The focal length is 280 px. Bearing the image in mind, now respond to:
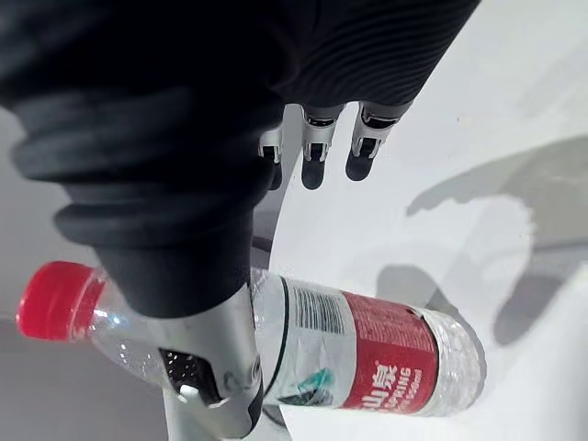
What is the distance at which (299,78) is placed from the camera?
0.069 meters

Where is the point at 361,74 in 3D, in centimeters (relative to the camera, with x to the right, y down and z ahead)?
(1.9, -4.0, 7.2)

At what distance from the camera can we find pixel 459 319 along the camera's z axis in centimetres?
17.1

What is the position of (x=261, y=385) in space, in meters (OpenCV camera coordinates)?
(-0.009, 0.049, 0.090)

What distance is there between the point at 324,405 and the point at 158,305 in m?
0.107

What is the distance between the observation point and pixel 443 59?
231mm

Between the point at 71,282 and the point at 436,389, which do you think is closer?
the point at 71,282

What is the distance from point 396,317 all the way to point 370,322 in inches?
0.84

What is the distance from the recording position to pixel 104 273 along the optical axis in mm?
106

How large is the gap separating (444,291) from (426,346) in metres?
0.049

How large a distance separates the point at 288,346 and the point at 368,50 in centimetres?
10.8

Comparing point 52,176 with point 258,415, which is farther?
point 258,415

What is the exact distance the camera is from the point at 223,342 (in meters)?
0.069

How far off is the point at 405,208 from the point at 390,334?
0.119 meters

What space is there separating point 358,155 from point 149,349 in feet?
0.436

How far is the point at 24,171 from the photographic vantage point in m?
0.048

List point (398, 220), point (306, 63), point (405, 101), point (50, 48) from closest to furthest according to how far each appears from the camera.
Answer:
1. point (50, 48)
2. point (306, 63)
3. point (405, 101)
4. point (398, 220)

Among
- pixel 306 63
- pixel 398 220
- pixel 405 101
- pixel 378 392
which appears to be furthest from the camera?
pixel 398 220

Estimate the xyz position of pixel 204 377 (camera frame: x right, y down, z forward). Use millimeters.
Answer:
(-22, 37, 72)

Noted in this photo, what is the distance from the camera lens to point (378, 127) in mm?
127

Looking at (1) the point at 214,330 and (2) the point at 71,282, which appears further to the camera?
(2) the point at 71,282

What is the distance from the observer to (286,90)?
0.075m

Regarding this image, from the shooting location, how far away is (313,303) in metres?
0.133
